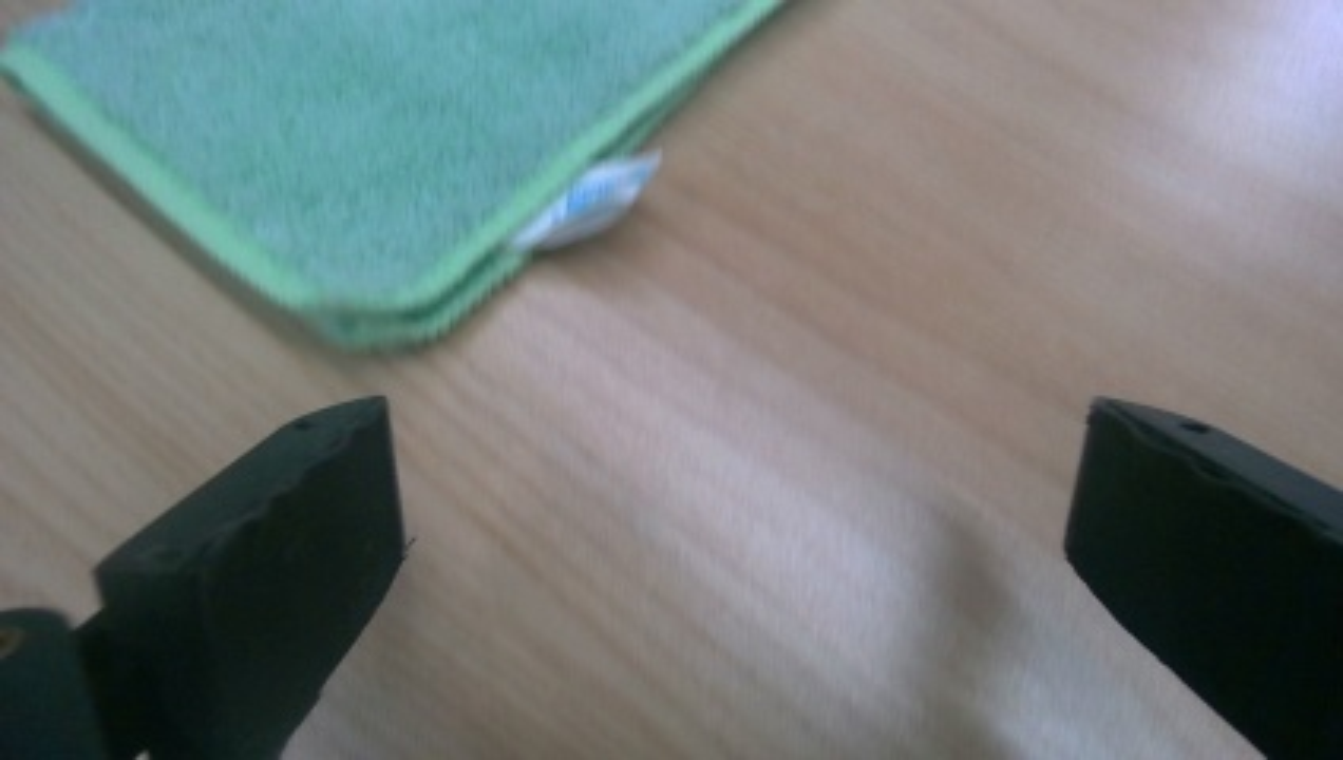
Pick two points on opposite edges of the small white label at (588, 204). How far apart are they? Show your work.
True size ≈ 1.0 cm
Edges: (573, 187), (607, 224)
Apparent size = √((607 − 573)² + (224 − 187)²) = 50 px
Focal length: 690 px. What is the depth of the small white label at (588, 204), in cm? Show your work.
Depth = focal length × true size / apparent size = 690 × 1.0 / 50 = 13.8 cm
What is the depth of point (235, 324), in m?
0.13
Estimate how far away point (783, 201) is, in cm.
14.3
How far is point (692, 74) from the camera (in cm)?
15.1
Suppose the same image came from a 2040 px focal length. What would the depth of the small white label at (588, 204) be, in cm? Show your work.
Depth = focal length × true size / apparent size = 2040 × 1.0 / 50 = 40.8 cm
